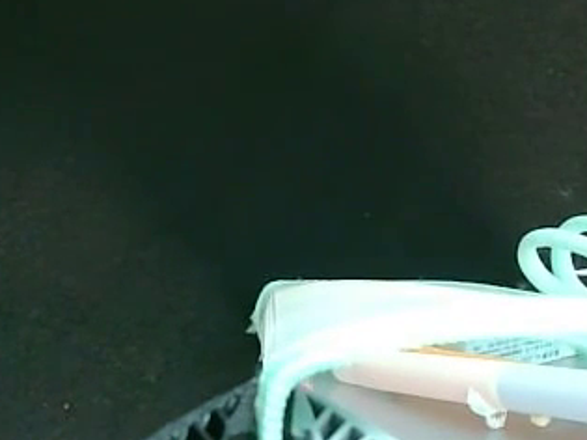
Q: What depth would a depth sensor at the camera report for the point at (34, 263)?
A: 267 mm.
Q: How far does the camera sit from the point at (567, 228)?
A: 271 mm.
Q: What depth does the camera see the point at (81, 181) at?
A: 271 mm.
Q: distance from camera to the point at (217, 233)?
A: 269 mm.
